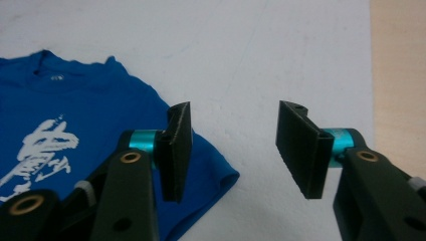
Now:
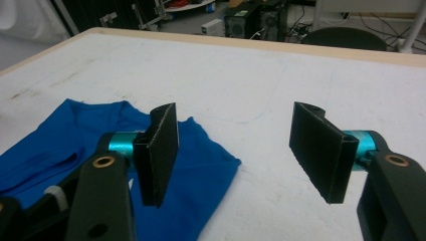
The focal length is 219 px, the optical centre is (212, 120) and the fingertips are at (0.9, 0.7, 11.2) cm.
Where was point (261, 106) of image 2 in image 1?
[190, 40]
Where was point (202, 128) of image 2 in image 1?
[122, 65]
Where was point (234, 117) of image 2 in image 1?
[160, 53]
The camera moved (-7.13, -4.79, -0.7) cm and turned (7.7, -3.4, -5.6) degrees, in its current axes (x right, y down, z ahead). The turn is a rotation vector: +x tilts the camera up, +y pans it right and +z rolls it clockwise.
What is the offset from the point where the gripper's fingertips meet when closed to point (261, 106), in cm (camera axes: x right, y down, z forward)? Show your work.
Same point in image 1: (190, 40)
Lens distortion: small
Corrected for the turn = (190, 40) rotated by (-7.7, 3.4, 5.6) degrees = (210, 71)
Parallax in x = 210 - 261 = -51 px
Pixels from centre = 210 - 212 = -2 px
Depth = (focal length * move right - pixels from centre * move ahead) / parallax = (219 * (-7.13) - (-2) * (-0.7)) / (-51) = (-1561.47 - 1.4) / (-51) = -1562.87 / (-51) = 30.6 cm
Right of the camera = (x - centre x) * depth / focal length = (261 - 212) * 30.6 / 219 = 6.8 cm
Down from the camera = (y - centre y) * depth / focal length = (106 - 120) * 30.6 / 219 = -2.0 cm
Offset = (right, down, depth) - fingertips = (6.8, -2.0, 30.6) - (0.9, 0.7, 11.2) = (5.9, -2.7, 19.4) cm
Between the fingers? no
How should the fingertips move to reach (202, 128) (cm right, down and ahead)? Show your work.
Same point in image 1: (122, 65)
Lens distortion: small
Corrected for the turn = (122, 65) rotated by (-7.7, 3.4, 5.6) degrees = (143, 89)
Parallax in x = 143 - 202 = -59 px
Pixels from centre = 143 - 212 = -69 px
Depth = (focal length * move right - pixels from centre * move ahead) / parallax = (219 * (-7.13) - (-69) * (-0.7)) / (-59) = (-1561.47 - 48.3) / (-59) = -1609.77 / (-59) = 27.3 cm
Right of the camera = (x - centre x) * depth / focal length = (202 - 212) * 27.3 / 219 = -1.2 cm
Down from the camera = (y - centre y) * depth / focal length = (128 - 120) * 27.3 / 219 = 1.0 cm
Offset = (right, down, depth) - fingertips = (-1.2, 1.0, 27.3) - (0.9, 0.7, 11.2) = (-2.1, 0.3, 16.1) cm
Between the fingers? no
